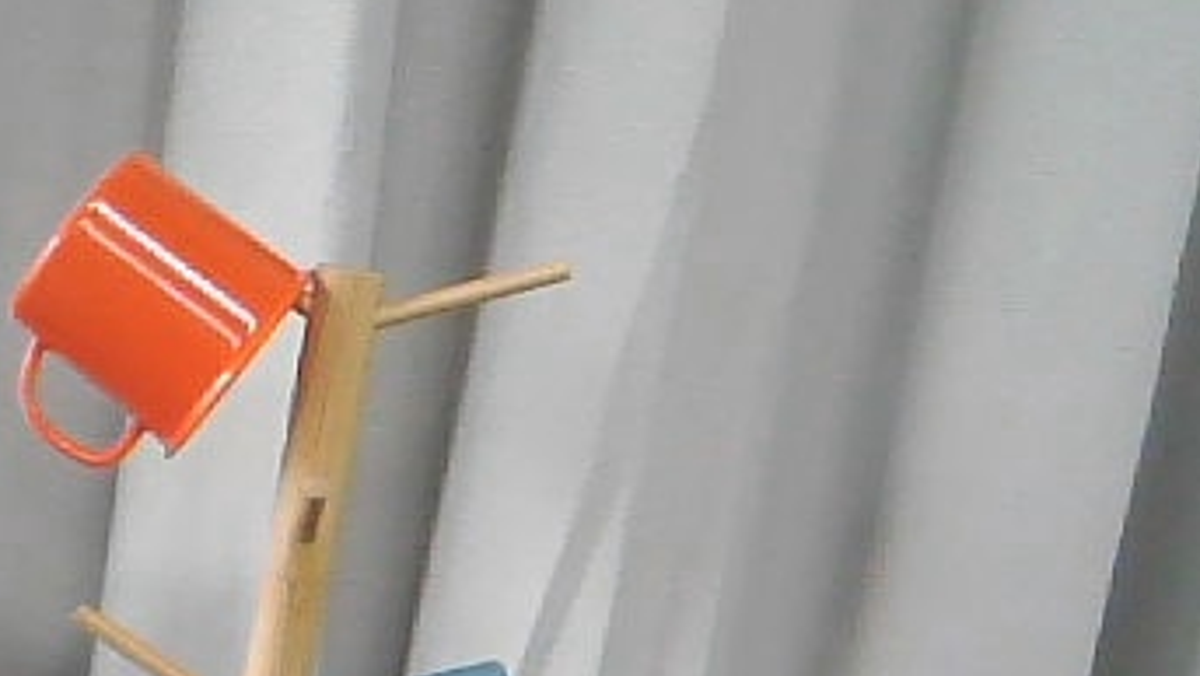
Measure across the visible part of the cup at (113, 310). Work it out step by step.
True size ≈ 6.7 cm
Opposite edges: (41, 256), (223, 393)
Size in the image = √((223 - 41)² + (393 - 256)²) = 228 px
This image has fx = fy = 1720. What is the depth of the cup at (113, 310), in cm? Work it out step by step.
Depth = focal length × true size / size in the image = 1720 × 6.7 / 228 = 50.5 cm
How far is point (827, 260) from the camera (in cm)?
67.6
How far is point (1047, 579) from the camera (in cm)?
66.8
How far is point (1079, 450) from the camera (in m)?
0.655
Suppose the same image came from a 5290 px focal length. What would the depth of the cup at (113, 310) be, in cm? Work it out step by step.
Depth = focal length × true size / size in the image = 5290 × 6.7 / 228 = 155.5 cm
